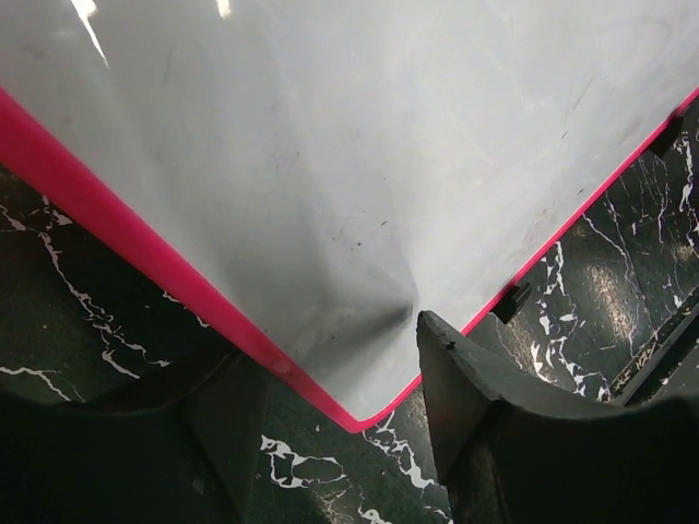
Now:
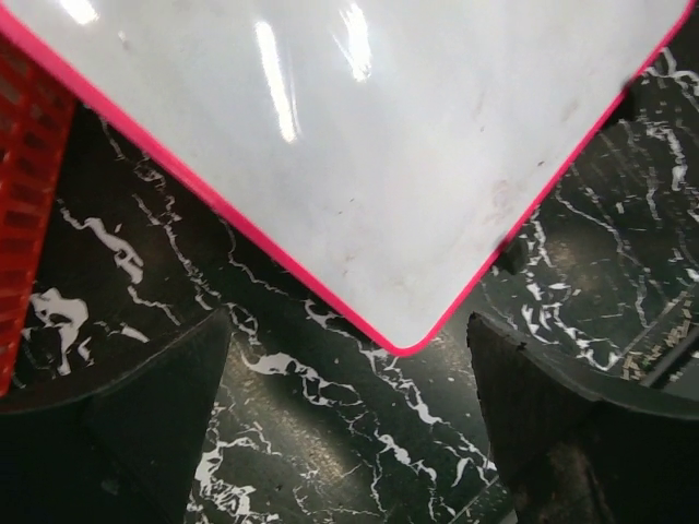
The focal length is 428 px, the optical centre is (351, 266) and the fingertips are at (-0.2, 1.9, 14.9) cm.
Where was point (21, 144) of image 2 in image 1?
out of view
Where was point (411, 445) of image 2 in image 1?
[398, 517]
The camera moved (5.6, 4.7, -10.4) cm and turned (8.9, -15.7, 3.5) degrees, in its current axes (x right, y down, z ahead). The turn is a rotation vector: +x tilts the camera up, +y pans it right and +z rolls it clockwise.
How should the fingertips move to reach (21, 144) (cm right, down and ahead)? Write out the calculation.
Match in image 1: out of view, so can't triangulate
Depth by eye ≈ 21.6 cm
Right of the camera ≈ -16.9 cm
Down from the camera ≈ -6.2 cm
From the fingertips = (right, down, depth) - fingertips = (-16.9, -6.2, 21.6) - (-0.2, 1.9, 14.9) = (-16.7, -8.1, 6.7) cm
Between the fingers? no
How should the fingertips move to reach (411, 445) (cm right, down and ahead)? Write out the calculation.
Match in image 1: (398, 517)
Lens distortion: small
Corrected for the turn = (398, 517) rotated by (-8.9, 15.7, -3.5) degrees = (559, 635)
Shift in y = 635 - 445 = 190 px
Pixels from centre = 635 - 266 = 369 px
Depth = (focal length · move down - pixels from centre · move ahead) / shift = (428 · 4.7 - 369 · (-10.4)) / 190 = (2011.6 - (-3837.6)) / 190 = 5849.2 / 190 = 30.8 cm
Right of the camera ≈ 4.4 cm
Down from the camera ≈ 13.1 cm
From the fingertips = (right, down, depth) - fingertips = (4.4, 13.1, 30.8) - (-0.2, 1.9, 14.9) = (4.6, 11.2, 15.9) cm
Between the fingers? no
